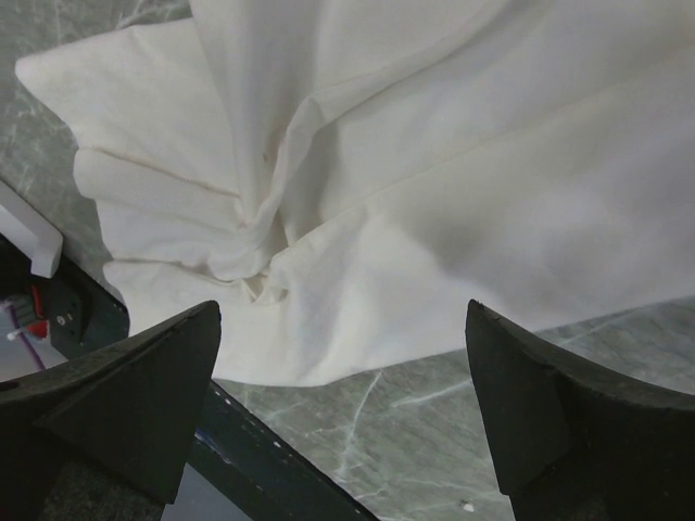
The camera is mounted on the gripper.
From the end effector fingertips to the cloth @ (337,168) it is 9.3 centimeters.
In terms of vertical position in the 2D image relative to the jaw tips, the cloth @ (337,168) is further up.
